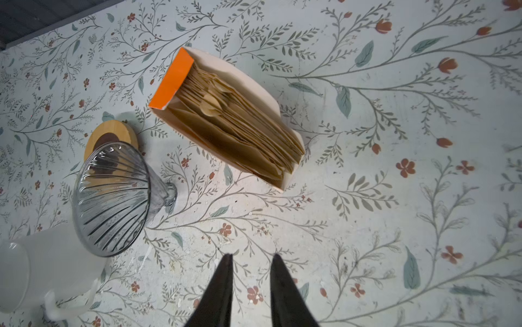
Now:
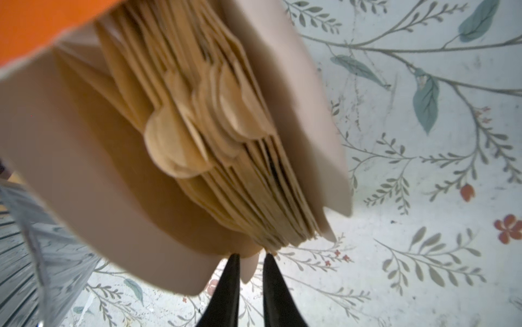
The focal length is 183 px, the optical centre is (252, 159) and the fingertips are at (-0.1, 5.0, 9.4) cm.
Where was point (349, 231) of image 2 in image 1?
[309, 182]
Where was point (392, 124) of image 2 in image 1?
[326, 115]
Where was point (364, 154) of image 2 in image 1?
[312, 134]
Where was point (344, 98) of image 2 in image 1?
[298, 104]
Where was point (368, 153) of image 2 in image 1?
[315, 133]
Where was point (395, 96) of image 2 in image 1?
[326, 100]
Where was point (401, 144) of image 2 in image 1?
[333, 125]
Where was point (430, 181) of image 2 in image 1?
[353, 144]
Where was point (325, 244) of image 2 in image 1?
[295, 192]
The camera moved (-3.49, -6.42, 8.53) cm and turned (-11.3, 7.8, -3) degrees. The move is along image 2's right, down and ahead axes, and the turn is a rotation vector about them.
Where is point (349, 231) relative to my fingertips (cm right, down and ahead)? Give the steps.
Same point in image 1: (309, 182)
Lens distortion: small
Corrected for the turn = (309, 182) rotated by (11.3, -7.8, 3) degrees = (282, 148)
Parallax in y = 148 − 231 = -83 px
Pixels from centre = 148 − 159 = -11 px
Depth = (focal length × move down − pixels from centre × move ahead) ÷ parallax = (183 × (-6.42) − (-11) × 8.53) ÷ (-83) = (-1174.86 − (-93.83)) ÷ (-83) = -1081.03 ÷ (-83) = 13.0 cm
Right of the camera ≈ 6.9 cm
Down from the camera ≈ 4.8 cm
Offset = (right, down, depth) − fingertips = (6.9, 4.8, 13.0) − (-0.1, 5.0, 9.4) = (7.0, -0.2, 3.6) cm
Between the fingers? no
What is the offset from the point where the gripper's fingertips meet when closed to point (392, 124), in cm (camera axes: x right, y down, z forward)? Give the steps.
Same point in image 1: (326, 115)
Lens distortion: small
Corrected for the turn = (326, 115) rotated by (11.3, -7.8, 3) degrees = (305, 81)
Parallax in x = 305 − 392 = -87 px
Pixels from centre = 305 − 252 = 53 px
Depth = (focal length × move right − pixels from centre × move ahead) ÷ parallax = (183 × (-3.49) − 53 × 8.53) ÷ (-87) = (-638.67 − 452.09) ÷ (-87) = -1090.76 ÷ (-87) = 12.5 cm
Right of the camera ≈ 9.6 cm
Down from the camera ≈ -2.2 cm
Offset = (right, down, depth) − fingertips = (9.6, -2.2, 12.5) − (-0.1, 5.0, 9.4) = (9.7, -7.2, 3.1) cm
Between the fingers? no
